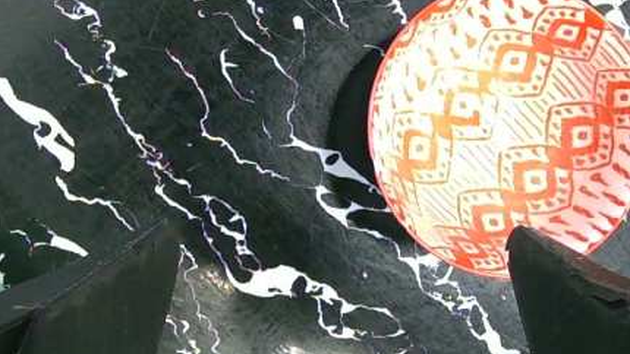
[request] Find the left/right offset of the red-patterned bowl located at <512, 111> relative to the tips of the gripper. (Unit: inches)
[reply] Right by 3.0 inches
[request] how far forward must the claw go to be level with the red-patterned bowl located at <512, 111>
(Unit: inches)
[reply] 4.5 inches
